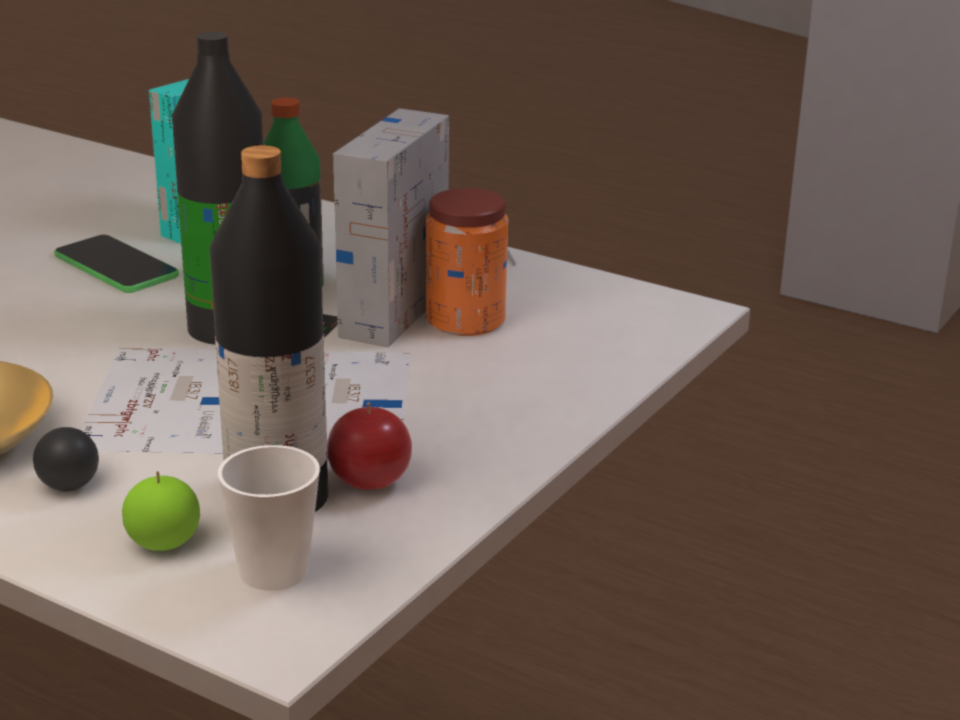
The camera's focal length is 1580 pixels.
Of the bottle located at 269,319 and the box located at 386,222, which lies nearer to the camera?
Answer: bottle
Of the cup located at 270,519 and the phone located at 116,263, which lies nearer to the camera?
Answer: cup
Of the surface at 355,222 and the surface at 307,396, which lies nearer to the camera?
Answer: surface at 307,396
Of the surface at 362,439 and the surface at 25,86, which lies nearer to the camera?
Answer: surface at 362,439
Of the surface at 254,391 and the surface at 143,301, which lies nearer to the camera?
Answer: surface at 254,391
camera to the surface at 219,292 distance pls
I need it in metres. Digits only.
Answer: 1.24
